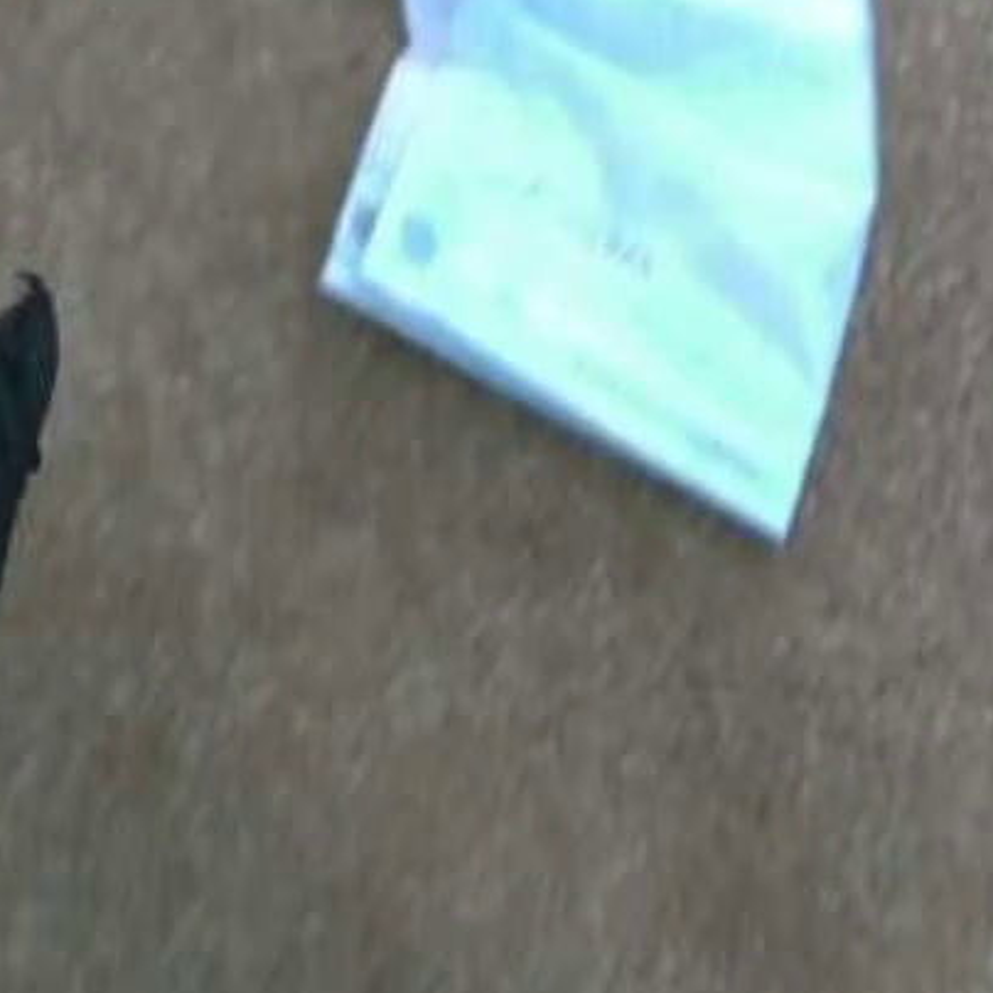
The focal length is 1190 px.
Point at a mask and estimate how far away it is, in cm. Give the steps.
Pixel: (635, 50)
Edges: (407, 25), (877, 63)
Apparent size = √((877 − 407)² + (63 − 25)²) = 472 px
Real size ≈ 8.6 cm
Depth = focal length × real size ÷ apparent size = 1190 × 8.6 ÷ 472 = 21.7 cm
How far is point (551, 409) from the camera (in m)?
0.21
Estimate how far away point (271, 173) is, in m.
0.23
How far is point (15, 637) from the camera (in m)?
0.21
